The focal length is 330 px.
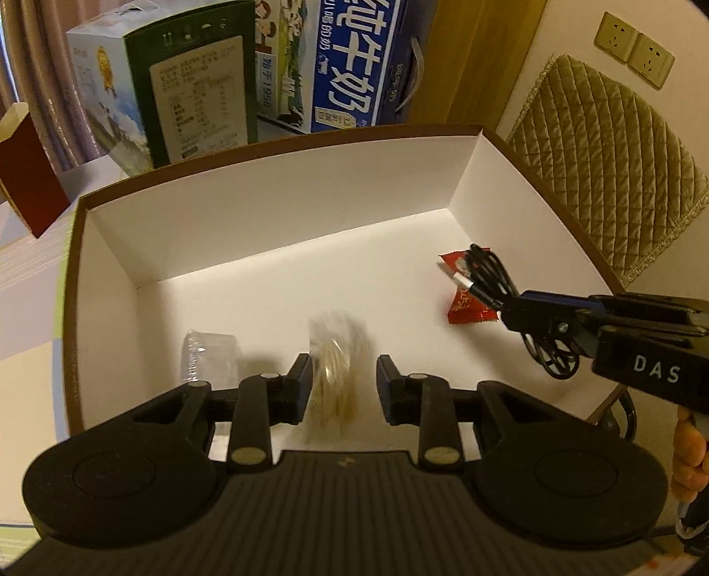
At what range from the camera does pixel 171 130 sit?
0.240 metres

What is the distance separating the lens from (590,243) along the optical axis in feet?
0.668

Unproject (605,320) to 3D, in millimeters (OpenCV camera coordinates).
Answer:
(110, 16, 108)

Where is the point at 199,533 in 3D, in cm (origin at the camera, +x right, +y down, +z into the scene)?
(-2.3, 4.0, 3.7)

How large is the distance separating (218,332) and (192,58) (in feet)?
0.757

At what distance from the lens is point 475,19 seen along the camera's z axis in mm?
427

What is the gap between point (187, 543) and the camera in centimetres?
3.5

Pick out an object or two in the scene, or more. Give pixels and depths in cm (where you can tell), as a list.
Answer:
- blurred clear packet (336,355)
- white box (274,199): 24.7 cm
- red candy wrapper (464,305): 27.9 cm

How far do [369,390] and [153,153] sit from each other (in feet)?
0.887

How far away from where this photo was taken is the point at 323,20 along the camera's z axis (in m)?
0.266

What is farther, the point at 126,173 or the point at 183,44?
the point at 126,173

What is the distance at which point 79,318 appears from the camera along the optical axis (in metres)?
0.136

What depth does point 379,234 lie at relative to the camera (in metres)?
0.324

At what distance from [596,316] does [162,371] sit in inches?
11.17

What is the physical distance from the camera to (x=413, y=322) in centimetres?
27.9

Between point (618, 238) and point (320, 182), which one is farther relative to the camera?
point (618, 238)

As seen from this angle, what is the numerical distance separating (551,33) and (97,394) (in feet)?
2.931
